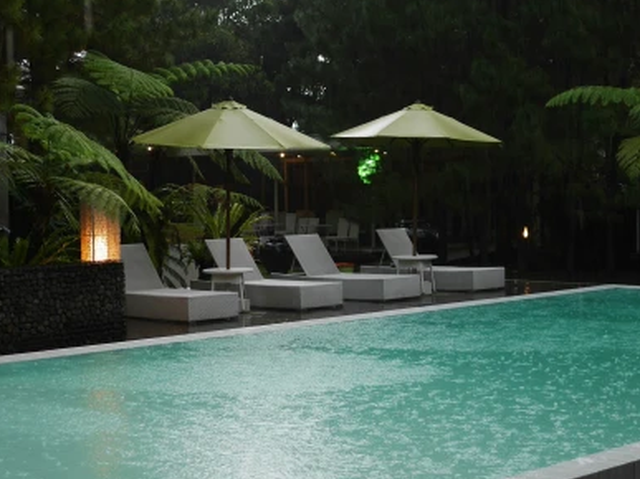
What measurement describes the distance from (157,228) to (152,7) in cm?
310

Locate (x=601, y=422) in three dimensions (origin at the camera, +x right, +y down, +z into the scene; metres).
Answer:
(1.81, 1.18, 8.16)

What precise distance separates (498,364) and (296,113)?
660 inches

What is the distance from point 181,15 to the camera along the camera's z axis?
72.0 ft

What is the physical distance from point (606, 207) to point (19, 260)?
33.8 ft

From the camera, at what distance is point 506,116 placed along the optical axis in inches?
801

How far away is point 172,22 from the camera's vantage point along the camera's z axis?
20808 millimetres

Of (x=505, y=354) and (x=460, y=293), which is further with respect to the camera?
(x=460, y=293)

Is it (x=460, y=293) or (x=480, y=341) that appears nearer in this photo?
(x=480, y=341)

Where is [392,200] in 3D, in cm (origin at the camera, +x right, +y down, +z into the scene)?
(120, -64, 2098)

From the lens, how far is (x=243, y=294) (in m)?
14.5

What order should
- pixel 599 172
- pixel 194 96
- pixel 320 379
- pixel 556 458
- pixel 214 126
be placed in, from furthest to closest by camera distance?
pixel 194 96 → pixel 599 172 → pixel 214 126 → pixel 320 379 → pixel 556 458

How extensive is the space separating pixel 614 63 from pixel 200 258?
25.8ft

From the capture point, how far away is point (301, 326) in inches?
499

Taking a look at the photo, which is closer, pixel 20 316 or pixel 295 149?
pixel 20 316

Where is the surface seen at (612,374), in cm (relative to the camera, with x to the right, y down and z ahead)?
(232, 107, 1006)

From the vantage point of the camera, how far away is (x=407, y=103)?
22144 millimetres

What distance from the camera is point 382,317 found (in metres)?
13.6

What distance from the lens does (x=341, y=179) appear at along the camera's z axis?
2303 cm

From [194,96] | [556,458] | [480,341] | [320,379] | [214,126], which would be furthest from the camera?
[194,96]

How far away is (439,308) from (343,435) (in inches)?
265

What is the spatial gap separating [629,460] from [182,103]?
12225 mm

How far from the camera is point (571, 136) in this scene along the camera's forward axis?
64.0ft
